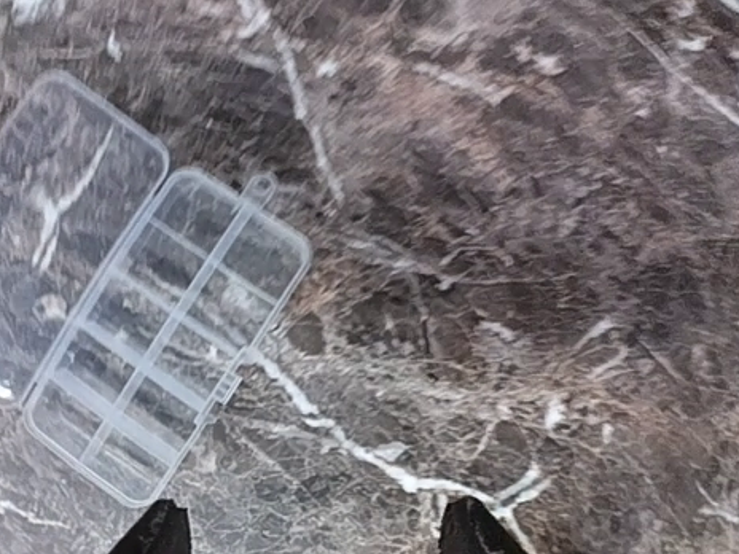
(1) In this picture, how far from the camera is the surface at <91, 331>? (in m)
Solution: 0.208 m
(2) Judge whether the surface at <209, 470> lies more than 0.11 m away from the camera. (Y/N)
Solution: Y
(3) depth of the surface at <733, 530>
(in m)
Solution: 0.239 m
